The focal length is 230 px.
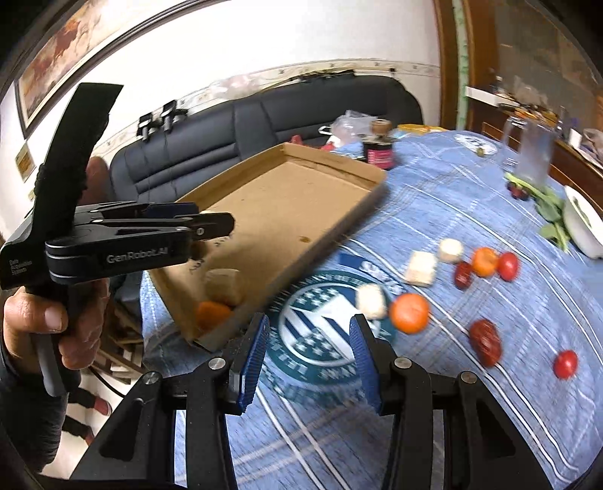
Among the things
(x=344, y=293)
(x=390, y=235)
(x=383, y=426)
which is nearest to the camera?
(x=383, y=426)

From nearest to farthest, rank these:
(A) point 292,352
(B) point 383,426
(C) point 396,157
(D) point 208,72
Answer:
(B) point 383,426, (A) point 292,352, (C) point 396,157, (D) point 208,72

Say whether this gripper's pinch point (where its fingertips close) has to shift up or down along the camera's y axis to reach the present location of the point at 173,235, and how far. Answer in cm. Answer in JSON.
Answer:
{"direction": "up", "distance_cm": 4.9}

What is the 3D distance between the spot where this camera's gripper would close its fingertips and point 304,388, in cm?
6.9

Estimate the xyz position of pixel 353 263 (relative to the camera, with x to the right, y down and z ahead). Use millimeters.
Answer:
(47, 4, 238)

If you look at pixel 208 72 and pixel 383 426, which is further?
pixel 208 72

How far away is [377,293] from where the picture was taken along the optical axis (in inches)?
7.12

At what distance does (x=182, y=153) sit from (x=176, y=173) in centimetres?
10.5

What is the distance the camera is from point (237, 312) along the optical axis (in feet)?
0.581

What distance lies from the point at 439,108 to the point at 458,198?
1.517m

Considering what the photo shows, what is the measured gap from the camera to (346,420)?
0.137m

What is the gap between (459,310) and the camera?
7.09 inches

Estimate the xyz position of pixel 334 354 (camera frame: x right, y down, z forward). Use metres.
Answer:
(0.022, 0.077, 0.177)

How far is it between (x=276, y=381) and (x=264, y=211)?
217 mm

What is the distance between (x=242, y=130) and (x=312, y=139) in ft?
1.140

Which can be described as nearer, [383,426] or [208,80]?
[383,426]

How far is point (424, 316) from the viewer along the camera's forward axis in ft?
0.533

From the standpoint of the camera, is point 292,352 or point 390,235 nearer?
point 292,352

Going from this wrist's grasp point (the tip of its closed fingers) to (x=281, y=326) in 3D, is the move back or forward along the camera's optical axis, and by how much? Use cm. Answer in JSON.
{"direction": "forward", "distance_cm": 7.2}

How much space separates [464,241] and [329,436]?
0.251 m

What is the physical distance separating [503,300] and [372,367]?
20.4cm

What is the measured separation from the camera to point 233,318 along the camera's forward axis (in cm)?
17.8

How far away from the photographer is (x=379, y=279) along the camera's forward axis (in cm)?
22.1

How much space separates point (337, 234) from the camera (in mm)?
252

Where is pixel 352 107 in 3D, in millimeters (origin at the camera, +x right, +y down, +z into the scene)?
(232, -789, 1003)

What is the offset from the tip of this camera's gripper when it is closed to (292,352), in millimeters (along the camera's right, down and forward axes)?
(-13, 41, 53)

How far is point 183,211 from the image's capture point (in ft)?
0.625
